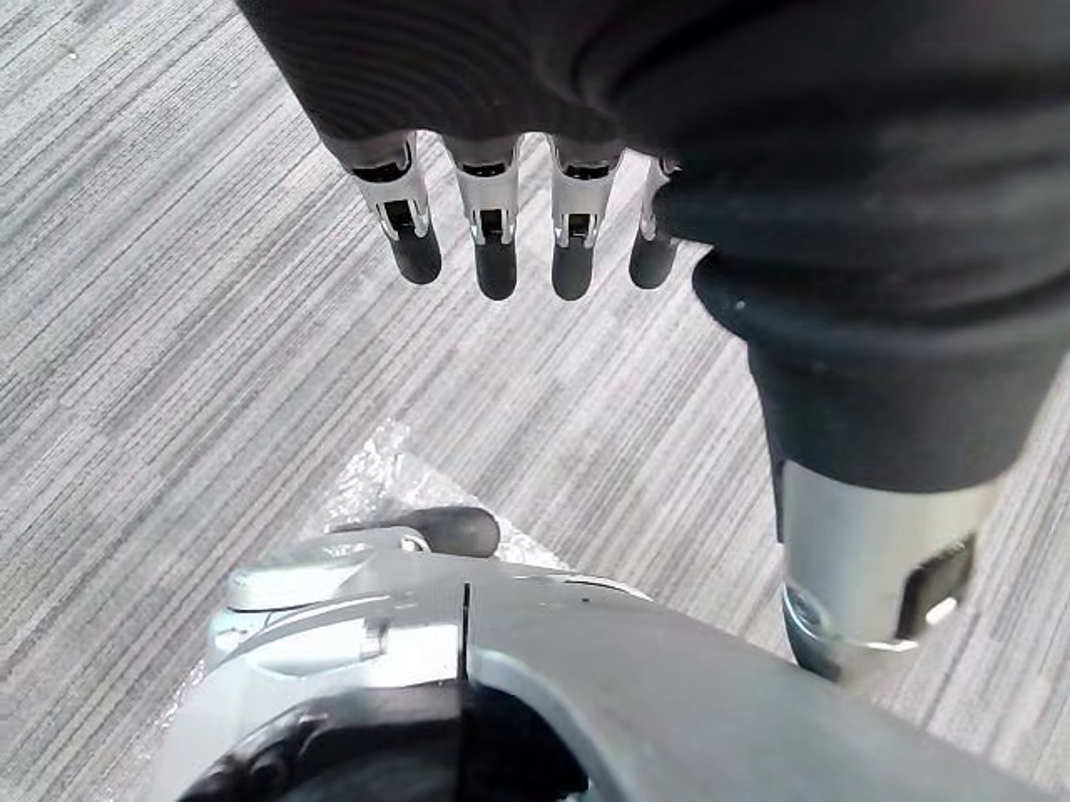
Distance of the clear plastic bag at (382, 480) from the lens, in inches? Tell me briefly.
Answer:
Its depth is about 20.3 inches.
